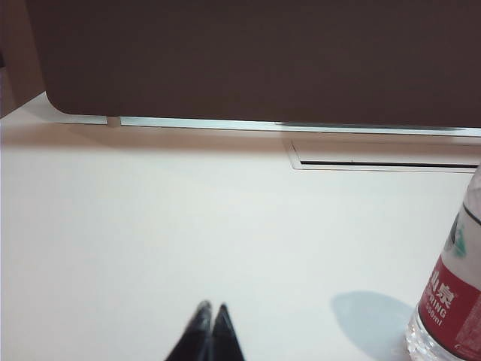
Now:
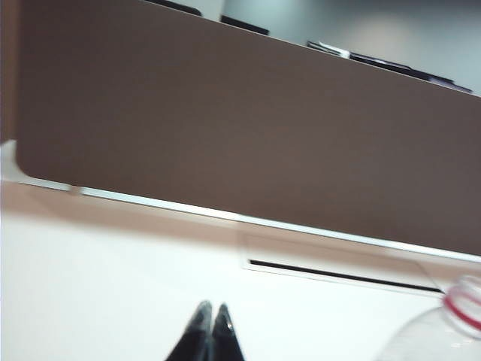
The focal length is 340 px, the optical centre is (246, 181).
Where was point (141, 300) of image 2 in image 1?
[195, 202]
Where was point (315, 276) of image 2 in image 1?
[375, 168]
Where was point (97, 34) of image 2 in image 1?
out of view
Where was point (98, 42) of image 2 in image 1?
out of view
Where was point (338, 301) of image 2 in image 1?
[405, 186]
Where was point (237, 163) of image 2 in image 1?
[273, 62]
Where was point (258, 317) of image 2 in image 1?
[319, 207]
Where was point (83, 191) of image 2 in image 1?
[123, 121]
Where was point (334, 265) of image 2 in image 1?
[395, 157]
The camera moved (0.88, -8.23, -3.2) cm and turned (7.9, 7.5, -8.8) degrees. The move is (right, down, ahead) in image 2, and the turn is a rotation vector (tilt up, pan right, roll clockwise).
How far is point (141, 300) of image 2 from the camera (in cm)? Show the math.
Same point in image 1: (195, 202)
Lens distortion: small
Without the rotation = (195, 202) rotated by (-7.9, -7.5, 8.8) degrees = (141, 239)
Parallax in y = 239 - 300 = -61 px
Pixels from centre = 239 - 181 = 58 px
Depth = (focal length * move down - pixels from centre * move ahead) / parallax = (340 * (-8.23) - 58 * (-3.2)) / (-61) = (-2798.2 - (-185.6)) / (-61) = -2612.6 / (-61) = 42.8 cm
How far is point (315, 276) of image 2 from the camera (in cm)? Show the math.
Same point in image 1: (375, 168)
Lens distortion: small
Without the rotation = (375, 168) rotated by (-7.9, -7.5, 8.8) degrees = (324, 230)
Parallax in y = 230 - 276 = -46 px
Pixels from centre = 230 - 181 = 49 px
Depth = (focal length * move down - pixels from centre * move ahead) / parallax = (340 * (-8.23) - 49 * (-3.2)) / (-46) = (-2798.2 - (-156.8)) / (-46) = -2641.4 / (-46) = 57.4 cm
